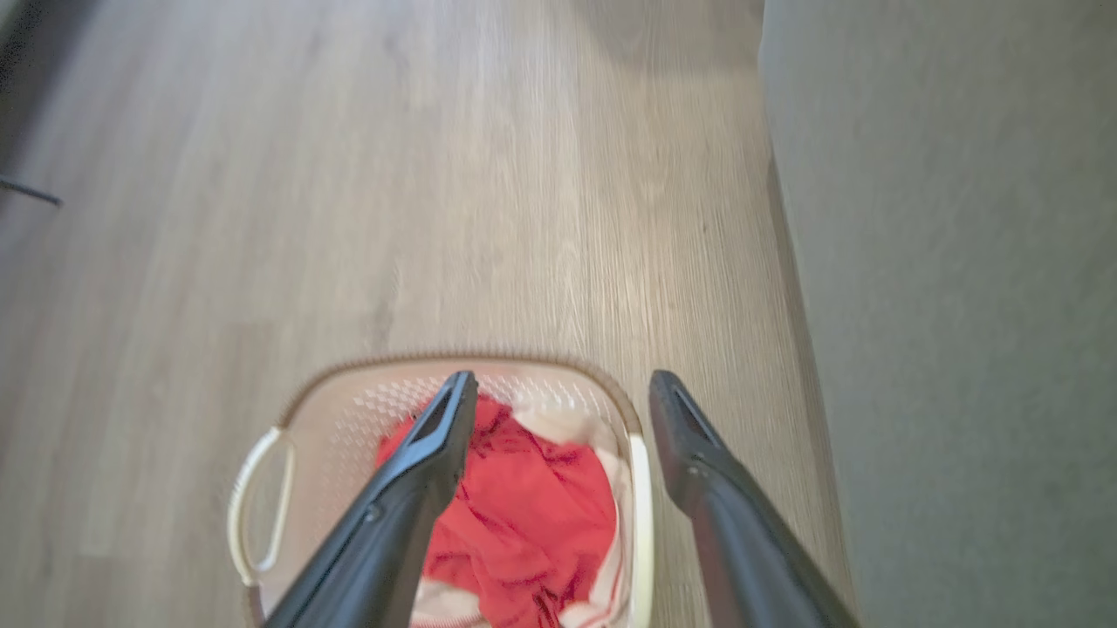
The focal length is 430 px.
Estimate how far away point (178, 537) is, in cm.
51.4
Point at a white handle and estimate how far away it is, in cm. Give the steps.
Location: (250, 569)
Opposite edges: (243, 581), (274, 427)
Apparent size = √((274 − 243)² + (581 − 427)²) = 157 px
Actual size ≈ 11.2 cm
Depth = focal length × actual size ÷ apparent size = 430 × 11.2 ÷ 157 = 30.7 cm
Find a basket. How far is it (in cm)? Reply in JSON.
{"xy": [351, 406], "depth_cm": 38.2}
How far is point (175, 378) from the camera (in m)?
0.617
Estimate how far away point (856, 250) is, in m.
0.220
